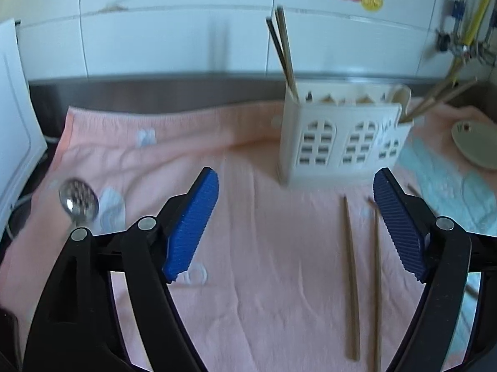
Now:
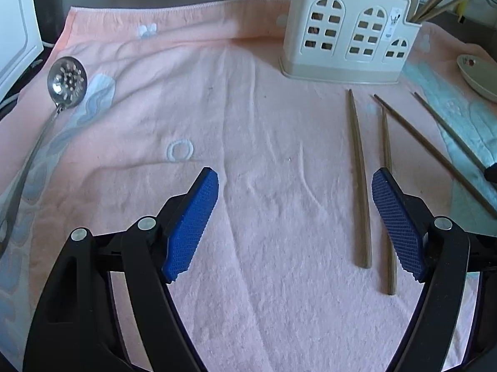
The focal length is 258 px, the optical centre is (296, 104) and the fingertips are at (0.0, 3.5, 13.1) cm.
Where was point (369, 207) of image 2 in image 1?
[359, 310]
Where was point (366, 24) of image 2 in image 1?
[357, 137]
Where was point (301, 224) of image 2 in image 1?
[303, 332]
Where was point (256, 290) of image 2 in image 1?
out of view
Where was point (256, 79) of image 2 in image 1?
[256, 195]
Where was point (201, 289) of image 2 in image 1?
out of view
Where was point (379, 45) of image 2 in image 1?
[372, 151]
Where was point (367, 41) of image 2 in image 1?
[359, 151]
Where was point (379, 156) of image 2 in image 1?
[370, 262]
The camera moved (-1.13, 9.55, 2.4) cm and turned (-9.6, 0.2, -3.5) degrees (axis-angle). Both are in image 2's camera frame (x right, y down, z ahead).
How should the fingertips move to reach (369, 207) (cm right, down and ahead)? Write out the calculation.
Match in image 1: (359, 310)
Lens distortion: too large to triangulate
Depth by eye: about 20.9 cm
Right of the camera: about 6.5 cm
Down from the camera: about 9.1 cm
Offset = (right, down, depth) - fingertips = (6.5, 9.1, 20.9) - (0.0, 3.5, 13.1) = (6.5, 5.6, 7.8) cm
Between the fingers? no
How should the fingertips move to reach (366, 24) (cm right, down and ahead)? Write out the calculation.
Match in image 1: (357, 137)
Lens distortion: too large to triangulate
Depth by eye: about 31.1 cm
Right of the camera: about 9.0 cm
Down from the camera: about -10.4 cm
Offset = (right, down, depth) - fingertips = (9.0, -10.4, 31.1) - (0.0, 3.5, 13.1) = (9.0, -13.9, 18.0) cm
Between the fingers? no
